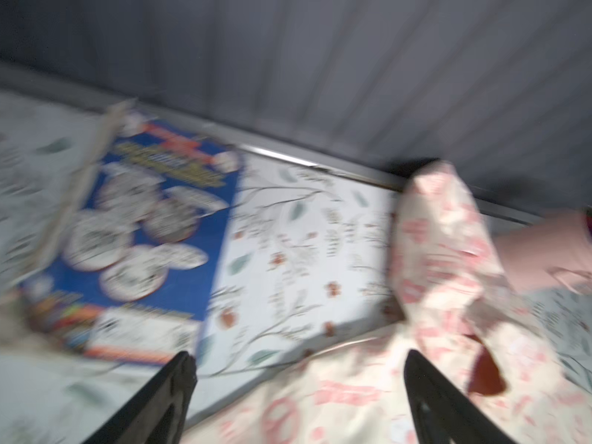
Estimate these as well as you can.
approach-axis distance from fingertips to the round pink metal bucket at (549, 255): 21.9 cm
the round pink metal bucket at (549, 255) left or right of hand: Right
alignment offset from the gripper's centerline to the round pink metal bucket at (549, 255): 34.4 cm right and 10.3 cm down
